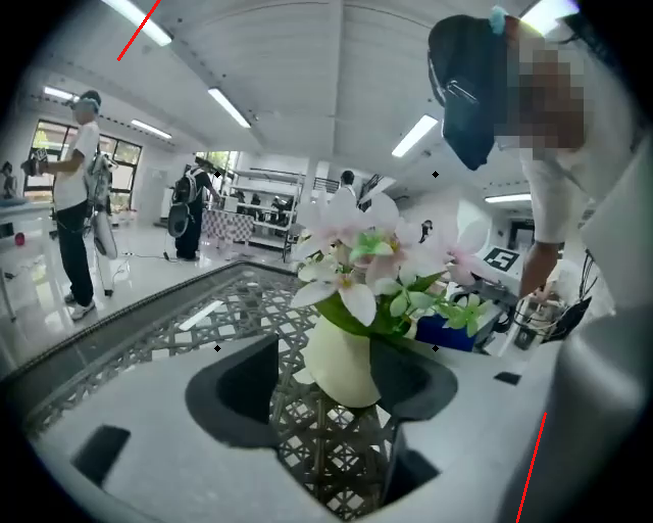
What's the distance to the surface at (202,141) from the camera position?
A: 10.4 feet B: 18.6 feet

A

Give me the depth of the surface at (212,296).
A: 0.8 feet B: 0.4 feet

A

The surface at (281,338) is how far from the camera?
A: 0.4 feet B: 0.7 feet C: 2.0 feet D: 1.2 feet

B

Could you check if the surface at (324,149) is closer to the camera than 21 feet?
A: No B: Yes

B

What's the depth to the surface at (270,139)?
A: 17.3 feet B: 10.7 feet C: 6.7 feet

B

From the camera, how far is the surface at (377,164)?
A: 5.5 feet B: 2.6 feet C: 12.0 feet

C

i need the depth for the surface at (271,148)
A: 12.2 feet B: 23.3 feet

A

